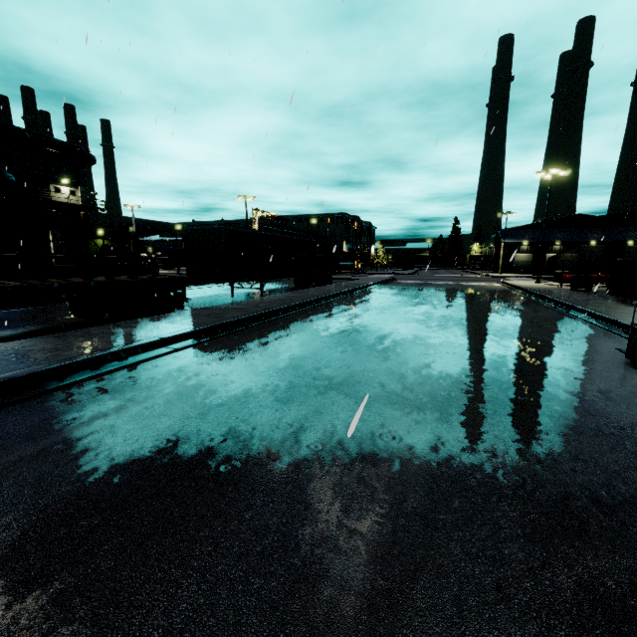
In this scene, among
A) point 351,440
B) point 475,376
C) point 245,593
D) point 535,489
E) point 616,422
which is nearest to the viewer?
point 245,593

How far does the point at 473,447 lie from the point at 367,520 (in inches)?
68.7

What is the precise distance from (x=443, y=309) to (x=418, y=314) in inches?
87.1

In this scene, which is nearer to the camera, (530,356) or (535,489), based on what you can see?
(535,489)

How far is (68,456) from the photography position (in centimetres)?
344

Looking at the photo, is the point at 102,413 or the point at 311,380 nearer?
the point at 102,413

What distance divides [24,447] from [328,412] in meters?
3.58

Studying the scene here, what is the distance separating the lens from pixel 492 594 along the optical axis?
6.71 ft

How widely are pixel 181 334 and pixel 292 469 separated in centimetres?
580

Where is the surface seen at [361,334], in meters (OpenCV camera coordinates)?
(1.26, 0.48, 9.30)

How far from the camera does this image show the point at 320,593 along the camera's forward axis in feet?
6.70

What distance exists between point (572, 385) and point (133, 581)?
6.68 m

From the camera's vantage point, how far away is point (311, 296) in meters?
17.1

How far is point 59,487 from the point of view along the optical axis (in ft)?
9.75

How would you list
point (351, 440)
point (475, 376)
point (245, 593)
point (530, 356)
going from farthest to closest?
point (530, 356) → point (475, 376) → point (351, 440) → point (245, 593)

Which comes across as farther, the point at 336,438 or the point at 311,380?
the point at 311,380

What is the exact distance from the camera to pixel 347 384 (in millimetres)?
5520

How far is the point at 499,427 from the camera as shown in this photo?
4.13 m

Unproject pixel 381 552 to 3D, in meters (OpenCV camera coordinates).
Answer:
(0.46, 1.72, 2.33)

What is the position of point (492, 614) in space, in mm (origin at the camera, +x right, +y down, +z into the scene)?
(1052, 1794, 1930)

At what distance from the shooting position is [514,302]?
17.6m

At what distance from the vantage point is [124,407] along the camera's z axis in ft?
15.0

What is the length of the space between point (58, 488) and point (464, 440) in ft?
14.0
